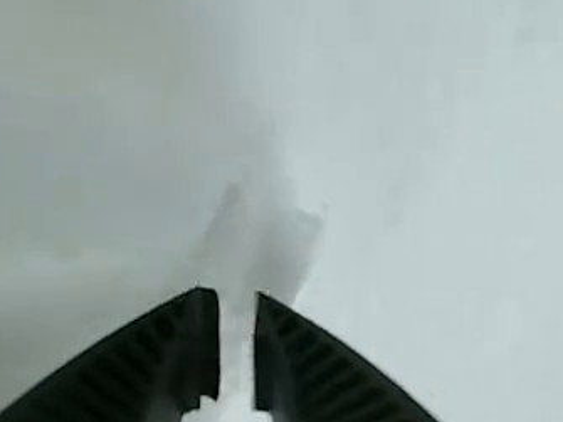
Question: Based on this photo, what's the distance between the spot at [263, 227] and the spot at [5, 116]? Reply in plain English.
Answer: The distance from the spot at [263, 227] to the spot at [5, 116] is 56 millimeters.

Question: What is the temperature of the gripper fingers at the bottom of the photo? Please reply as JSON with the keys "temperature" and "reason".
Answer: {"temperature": null, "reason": "The temperature cannot be determined from a photo."}

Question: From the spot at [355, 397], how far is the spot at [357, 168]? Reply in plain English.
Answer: Straight-line distance, the spot at [355, 397] to the spot at [357, 168]: 64 millimeters.

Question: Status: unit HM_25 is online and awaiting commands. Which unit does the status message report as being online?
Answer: Unit HM_25.

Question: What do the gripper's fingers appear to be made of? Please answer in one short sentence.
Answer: They appear to be made of a dark plastic or rubber-like material.

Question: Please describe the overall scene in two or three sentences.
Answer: The view is dominated by a pale, whitish background that is blurry and nearly featureless. Two black, ridged gripper fingers enter from the bottom edge with a narrow gap between them. Faint grey patches, which may be shadows, are visible just beyond the fingertips.

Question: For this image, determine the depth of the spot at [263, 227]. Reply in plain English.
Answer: The distance between the lens and the spot at [263, 227] is 158 millimeters.

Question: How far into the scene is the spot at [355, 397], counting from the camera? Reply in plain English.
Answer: Along the camera's viewing axis, the spot at [355, 397] is 107 millimeters out.

